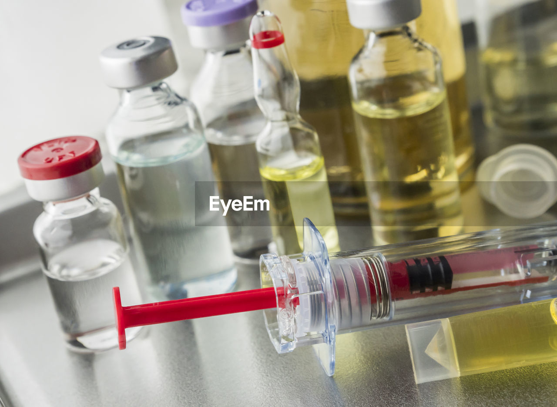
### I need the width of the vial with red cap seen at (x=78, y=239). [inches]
0.7 in wide.

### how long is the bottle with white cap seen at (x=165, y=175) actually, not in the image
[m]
I'd put the bottle with white cap seen at (x=165, y=175) at 0.052 m.

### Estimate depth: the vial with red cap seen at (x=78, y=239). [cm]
18.7 cm.

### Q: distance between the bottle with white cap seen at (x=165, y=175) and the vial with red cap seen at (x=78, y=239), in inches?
I'd say 0.8 in.

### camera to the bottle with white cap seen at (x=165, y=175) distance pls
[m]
Approximately 0.192 m.

